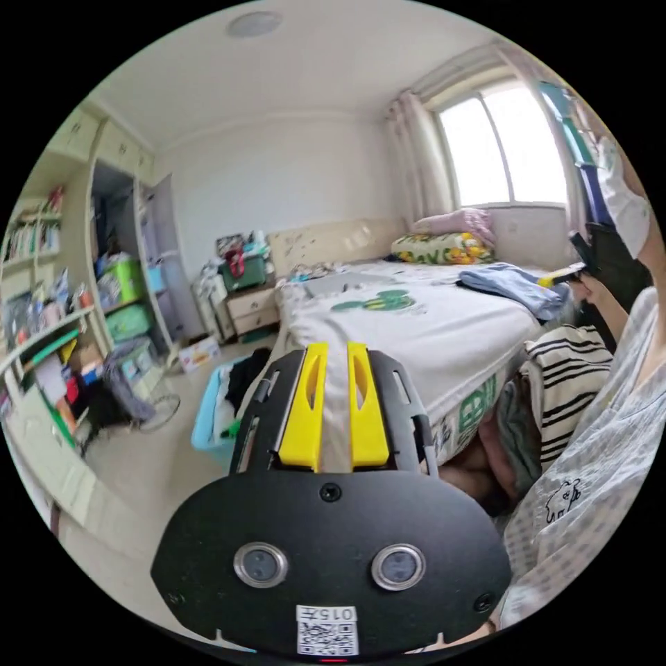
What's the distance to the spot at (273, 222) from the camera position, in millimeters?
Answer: Somewhere near 2872 mm.
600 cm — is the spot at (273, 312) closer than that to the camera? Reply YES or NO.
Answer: YES.
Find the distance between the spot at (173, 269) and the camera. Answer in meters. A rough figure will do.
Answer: It's roughly 2.49 m from the lens.
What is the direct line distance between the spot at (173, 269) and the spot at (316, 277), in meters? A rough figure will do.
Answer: 2.53 m or so.
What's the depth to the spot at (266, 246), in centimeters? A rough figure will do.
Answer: Its depth is about 275 cm.
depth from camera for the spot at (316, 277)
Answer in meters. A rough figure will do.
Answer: It's about 2.78 m away.
